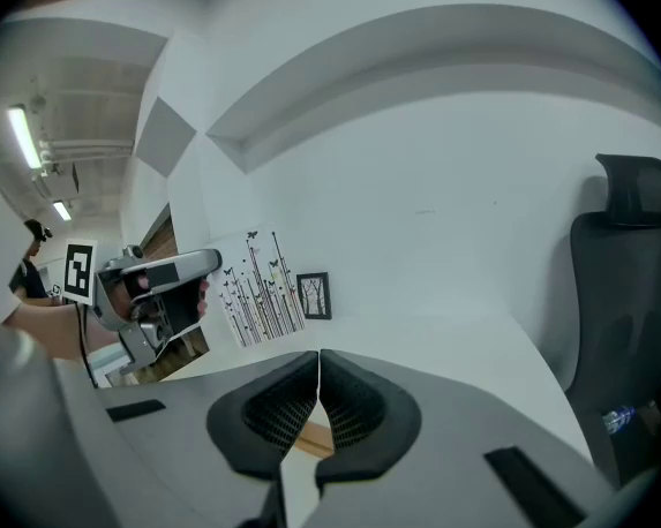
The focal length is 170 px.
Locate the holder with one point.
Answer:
(314, 438)

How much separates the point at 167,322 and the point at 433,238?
1.751 ft

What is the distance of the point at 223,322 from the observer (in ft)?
1.883

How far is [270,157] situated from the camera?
0.540m

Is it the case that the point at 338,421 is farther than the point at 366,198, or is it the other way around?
the point at 366,198

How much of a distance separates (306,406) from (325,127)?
0.607 metres

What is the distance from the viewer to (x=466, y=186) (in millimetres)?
341

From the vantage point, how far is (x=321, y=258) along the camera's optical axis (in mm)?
548

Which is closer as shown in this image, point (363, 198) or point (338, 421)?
point (338, 421)

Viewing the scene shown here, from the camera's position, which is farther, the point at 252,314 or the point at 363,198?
the point at 363,198

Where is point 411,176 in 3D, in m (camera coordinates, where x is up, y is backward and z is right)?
(0.219, -0.392, 0.205)

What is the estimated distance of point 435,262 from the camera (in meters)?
0.413

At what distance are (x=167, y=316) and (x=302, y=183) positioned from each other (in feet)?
1.621

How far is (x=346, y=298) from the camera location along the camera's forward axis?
1.762 ft

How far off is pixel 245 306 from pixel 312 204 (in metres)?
0.406

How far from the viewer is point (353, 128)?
1.352 feet

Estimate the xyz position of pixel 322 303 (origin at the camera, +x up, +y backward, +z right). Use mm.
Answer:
(-129, -555, -26)

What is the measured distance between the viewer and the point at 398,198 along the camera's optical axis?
0.418 m
